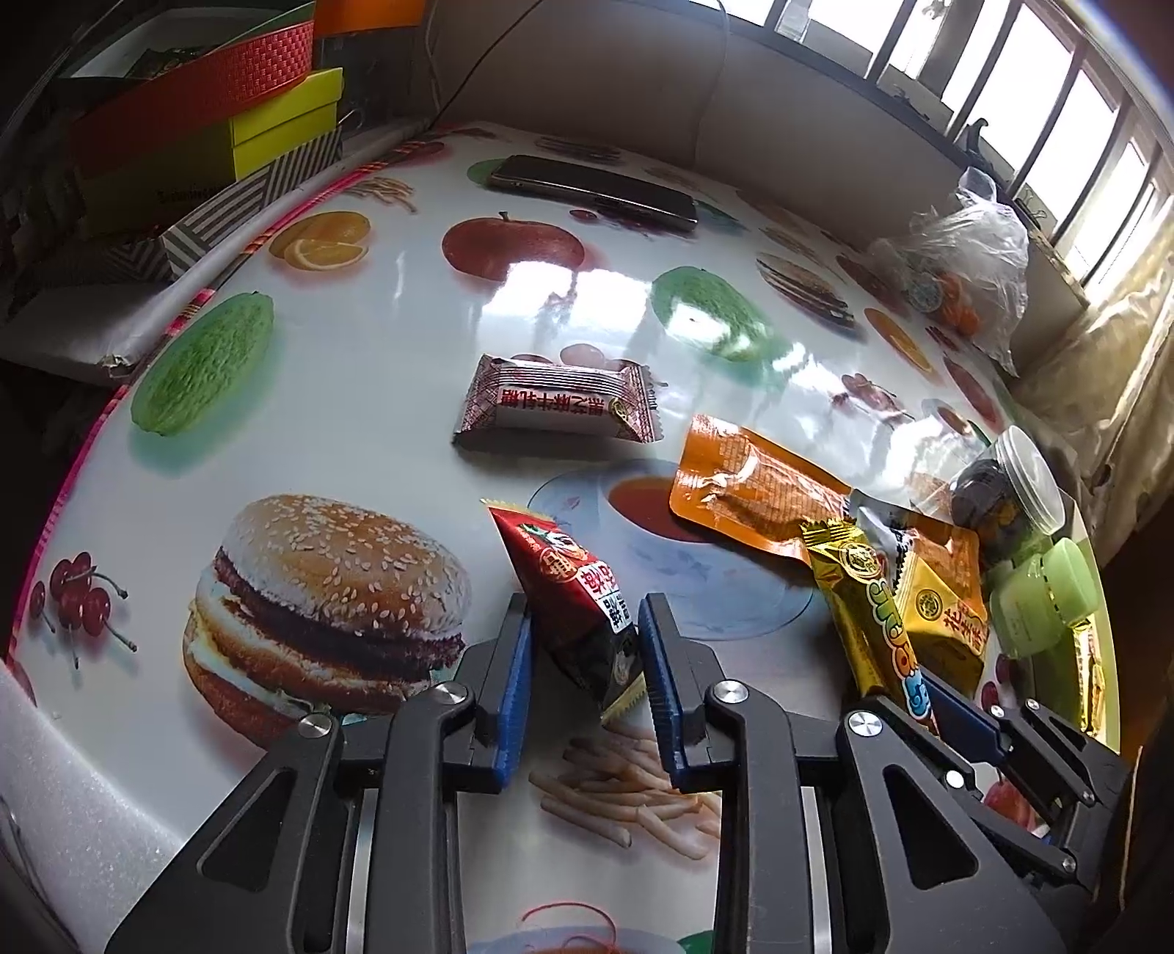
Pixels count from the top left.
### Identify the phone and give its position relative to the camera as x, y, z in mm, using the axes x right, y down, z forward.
(25, -226, 287)

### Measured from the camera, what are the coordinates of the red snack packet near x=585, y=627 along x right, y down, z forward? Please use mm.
(0, 32, 105)

